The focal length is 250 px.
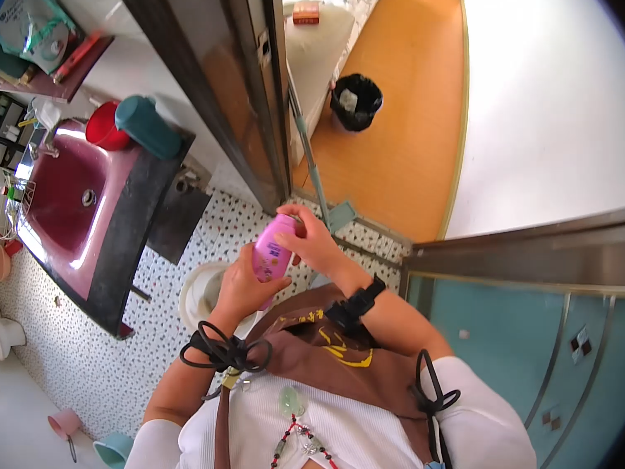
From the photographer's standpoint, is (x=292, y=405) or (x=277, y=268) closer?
(x=292, y=405)

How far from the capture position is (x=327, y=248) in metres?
0.40

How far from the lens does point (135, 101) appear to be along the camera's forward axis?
0.29m

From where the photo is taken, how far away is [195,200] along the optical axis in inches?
33.02

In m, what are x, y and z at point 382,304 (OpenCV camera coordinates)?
(0.107, 0.104, 0.366)

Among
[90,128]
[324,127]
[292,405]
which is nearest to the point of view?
[292,405]

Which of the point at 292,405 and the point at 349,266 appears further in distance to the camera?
the point at 349,266

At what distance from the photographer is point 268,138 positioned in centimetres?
56.5

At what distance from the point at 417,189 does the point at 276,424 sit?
1324mm

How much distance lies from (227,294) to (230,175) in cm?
95.0

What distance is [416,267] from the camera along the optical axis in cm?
106.3

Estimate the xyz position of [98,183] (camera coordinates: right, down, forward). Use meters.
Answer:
(-0.617, -0.149, 0.533)

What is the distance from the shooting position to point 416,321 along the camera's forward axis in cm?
34.1

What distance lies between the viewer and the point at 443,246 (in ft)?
3.21

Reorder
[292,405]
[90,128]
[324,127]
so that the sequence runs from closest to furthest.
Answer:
[292,405] → [90,128] → [324,127]

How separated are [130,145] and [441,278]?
1066mm

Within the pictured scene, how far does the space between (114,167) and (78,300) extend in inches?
13.71

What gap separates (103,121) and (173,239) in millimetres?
538

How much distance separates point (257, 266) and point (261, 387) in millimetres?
212

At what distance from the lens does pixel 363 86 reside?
3.435 feet

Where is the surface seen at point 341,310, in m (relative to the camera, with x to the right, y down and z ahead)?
(0.048, 0.123, 0.403)

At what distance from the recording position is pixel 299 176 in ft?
3.96
